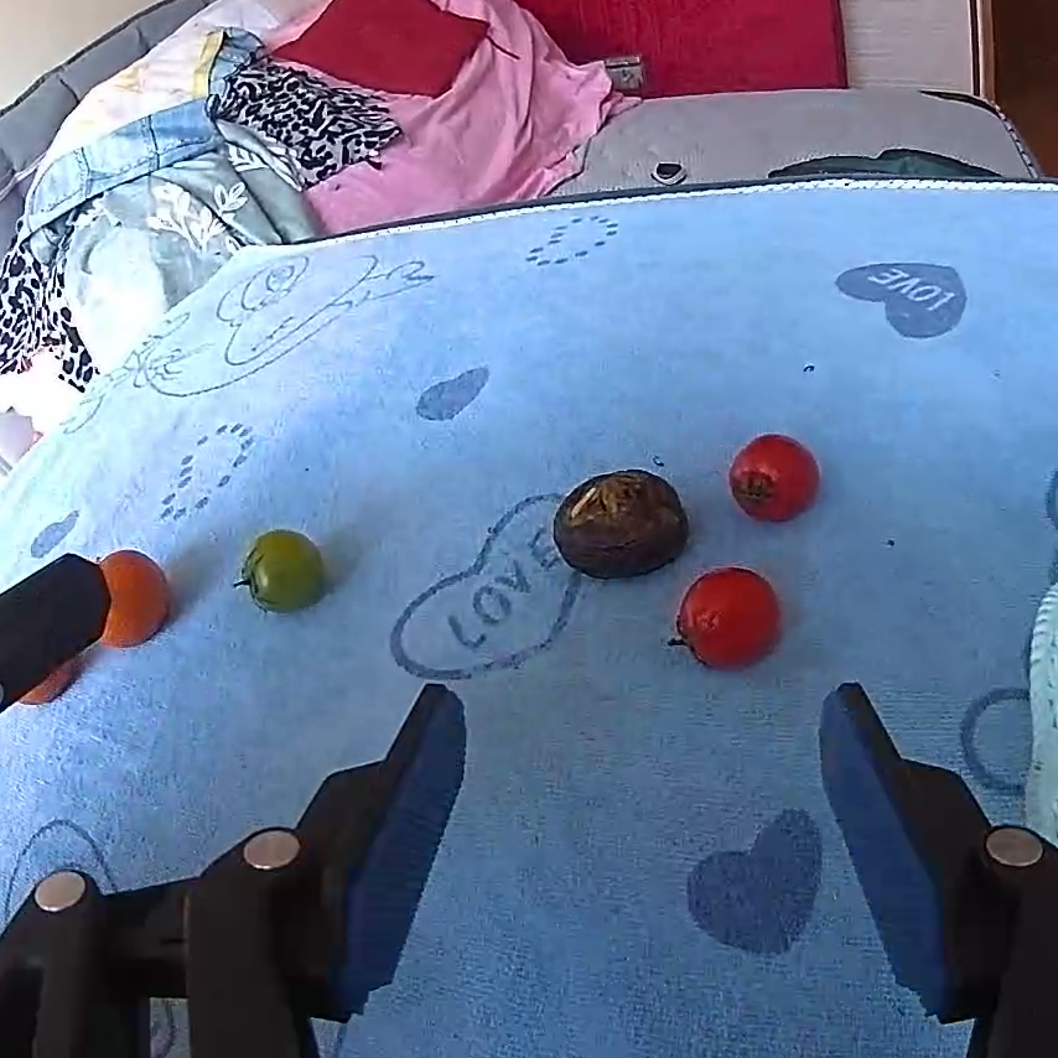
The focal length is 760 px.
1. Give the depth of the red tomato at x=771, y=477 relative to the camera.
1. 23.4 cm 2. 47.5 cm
1
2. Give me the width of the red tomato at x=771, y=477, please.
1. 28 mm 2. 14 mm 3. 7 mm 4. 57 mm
1
